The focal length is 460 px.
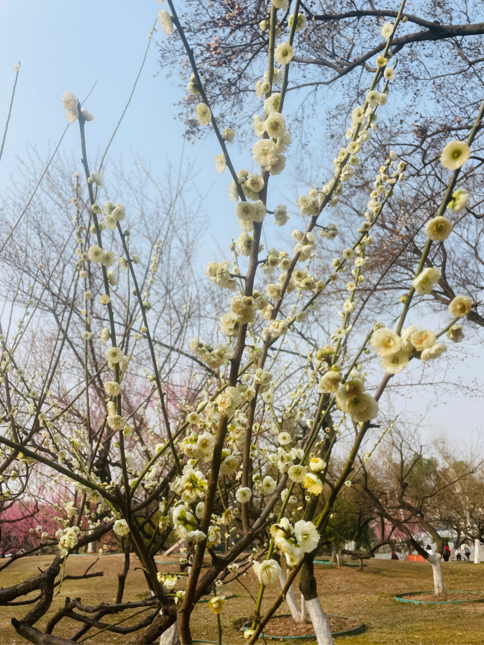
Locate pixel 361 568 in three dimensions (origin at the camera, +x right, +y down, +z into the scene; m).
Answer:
(2.93, 6.02, 11.28)

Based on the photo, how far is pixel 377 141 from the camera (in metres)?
6.51

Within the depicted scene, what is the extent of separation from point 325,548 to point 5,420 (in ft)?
55.5

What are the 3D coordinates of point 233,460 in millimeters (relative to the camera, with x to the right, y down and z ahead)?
(-21, 348, 1157)

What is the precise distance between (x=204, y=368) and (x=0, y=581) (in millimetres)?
4680

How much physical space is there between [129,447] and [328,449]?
5451 millimetres

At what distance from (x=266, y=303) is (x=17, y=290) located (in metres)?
2.41

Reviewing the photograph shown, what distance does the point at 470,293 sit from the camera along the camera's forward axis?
303 inches

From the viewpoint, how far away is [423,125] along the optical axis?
6055 mm

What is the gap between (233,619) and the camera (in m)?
6.20

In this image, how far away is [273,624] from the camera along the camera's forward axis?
244 inches

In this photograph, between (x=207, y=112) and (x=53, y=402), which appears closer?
(x=207, y=112)

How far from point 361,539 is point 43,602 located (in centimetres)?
1819

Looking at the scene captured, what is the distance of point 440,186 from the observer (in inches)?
259

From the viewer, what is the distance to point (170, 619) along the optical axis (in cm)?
145

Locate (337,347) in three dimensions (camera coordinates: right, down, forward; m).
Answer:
(0.27, 0.07, 1.31)

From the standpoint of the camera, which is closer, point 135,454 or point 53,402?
point 53,402

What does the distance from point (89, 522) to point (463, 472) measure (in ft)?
55.9

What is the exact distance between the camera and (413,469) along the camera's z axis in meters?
18.5

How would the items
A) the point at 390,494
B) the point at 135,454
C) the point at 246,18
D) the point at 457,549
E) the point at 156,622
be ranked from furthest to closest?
1. the point at 457,549
2. the point at 390,494
3. the point at 135,454
4. the point at 246,18
5. the point at 156,622

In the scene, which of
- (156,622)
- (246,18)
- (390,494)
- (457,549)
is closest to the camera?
(156,622)

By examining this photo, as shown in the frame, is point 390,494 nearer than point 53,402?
No

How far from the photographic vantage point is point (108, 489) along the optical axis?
2.53m
